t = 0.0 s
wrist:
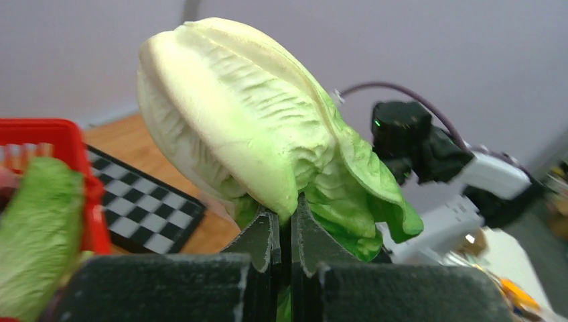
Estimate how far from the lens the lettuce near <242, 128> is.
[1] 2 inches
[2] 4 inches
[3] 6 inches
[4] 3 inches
2
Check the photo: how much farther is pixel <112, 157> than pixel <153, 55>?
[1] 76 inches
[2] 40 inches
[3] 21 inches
3
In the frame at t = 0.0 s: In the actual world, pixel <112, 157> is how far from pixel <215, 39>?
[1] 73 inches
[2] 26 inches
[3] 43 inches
2
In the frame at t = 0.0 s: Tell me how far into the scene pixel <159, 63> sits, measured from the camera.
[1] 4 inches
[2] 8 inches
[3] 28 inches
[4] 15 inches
1
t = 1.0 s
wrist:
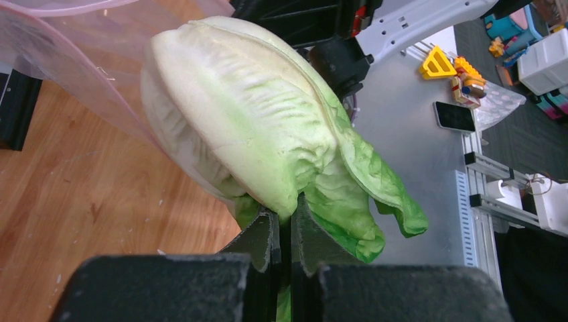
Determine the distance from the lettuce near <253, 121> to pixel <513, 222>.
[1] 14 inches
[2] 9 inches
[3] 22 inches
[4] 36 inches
4
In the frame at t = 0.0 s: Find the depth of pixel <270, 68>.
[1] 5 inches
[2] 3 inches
1
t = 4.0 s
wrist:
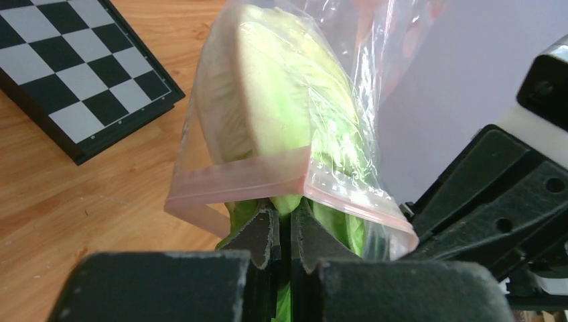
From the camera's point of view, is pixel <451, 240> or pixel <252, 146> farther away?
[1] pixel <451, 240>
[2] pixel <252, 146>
1
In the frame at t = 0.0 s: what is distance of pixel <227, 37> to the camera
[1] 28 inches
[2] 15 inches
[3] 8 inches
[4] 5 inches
4
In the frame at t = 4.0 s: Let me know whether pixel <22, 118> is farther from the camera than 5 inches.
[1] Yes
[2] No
1
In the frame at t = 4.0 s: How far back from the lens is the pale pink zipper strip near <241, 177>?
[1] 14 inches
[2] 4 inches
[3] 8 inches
2
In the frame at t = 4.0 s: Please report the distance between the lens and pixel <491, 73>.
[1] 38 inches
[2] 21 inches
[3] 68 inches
2
